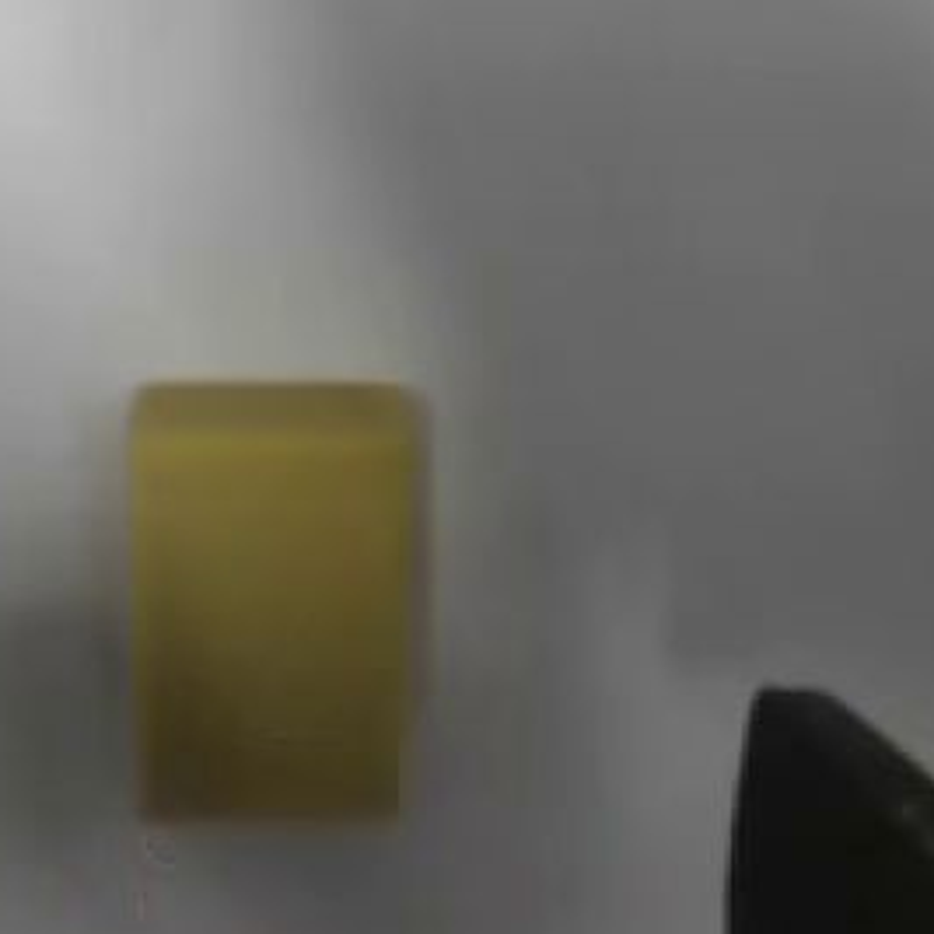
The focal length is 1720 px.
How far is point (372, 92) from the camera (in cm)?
13.0
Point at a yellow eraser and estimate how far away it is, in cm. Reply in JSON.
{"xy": [278, 592], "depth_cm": 12.9}
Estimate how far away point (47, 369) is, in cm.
13.6
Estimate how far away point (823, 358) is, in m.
0.136
